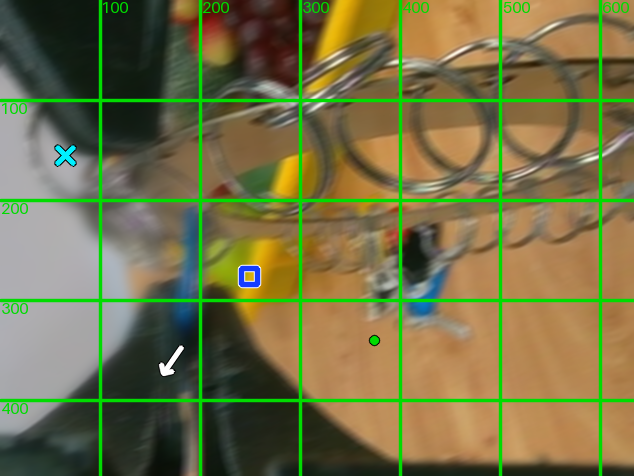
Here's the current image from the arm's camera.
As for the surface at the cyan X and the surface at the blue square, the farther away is the surface at the cyan X.
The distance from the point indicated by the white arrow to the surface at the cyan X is 78.6 cm.
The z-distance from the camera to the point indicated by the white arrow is 9.7 cm.
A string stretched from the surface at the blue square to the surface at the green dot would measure 10.0 cm.
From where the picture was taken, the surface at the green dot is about 54.1 cm away.
